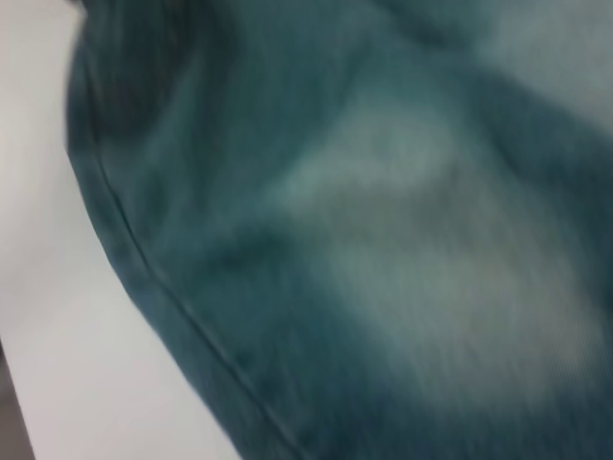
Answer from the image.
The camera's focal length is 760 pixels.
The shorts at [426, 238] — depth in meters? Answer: Around 0.333 metres
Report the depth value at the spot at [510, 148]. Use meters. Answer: Around 0.340 metres
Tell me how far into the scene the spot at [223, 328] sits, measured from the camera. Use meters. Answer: Around 0.352 metres
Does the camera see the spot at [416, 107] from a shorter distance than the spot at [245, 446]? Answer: No
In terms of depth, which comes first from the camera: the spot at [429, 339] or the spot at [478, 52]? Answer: The spot at [429, 339]
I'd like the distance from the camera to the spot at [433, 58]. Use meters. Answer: Around 0.390 metres
